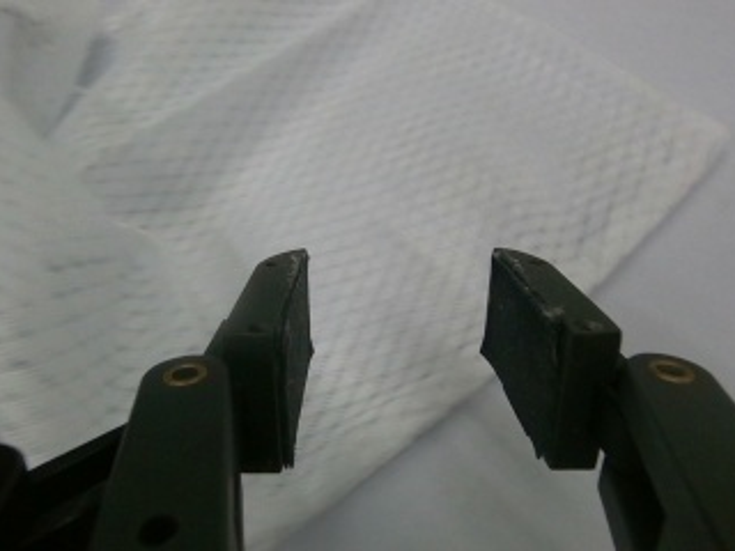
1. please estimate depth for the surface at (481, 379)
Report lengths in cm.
14.3 centimetres.
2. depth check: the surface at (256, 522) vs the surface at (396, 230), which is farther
The surface at (396, 230).
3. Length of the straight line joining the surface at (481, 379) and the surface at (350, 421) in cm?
3.9 centimetres.
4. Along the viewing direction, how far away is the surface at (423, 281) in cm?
15.7 centimetres.
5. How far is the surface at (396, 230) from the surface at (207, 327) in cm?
6.9 centimetres.
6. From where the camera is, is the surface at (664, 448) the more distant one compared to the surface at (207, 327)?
No.
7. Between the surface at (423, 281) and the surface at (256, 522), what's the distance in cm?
8.3 centimetres.
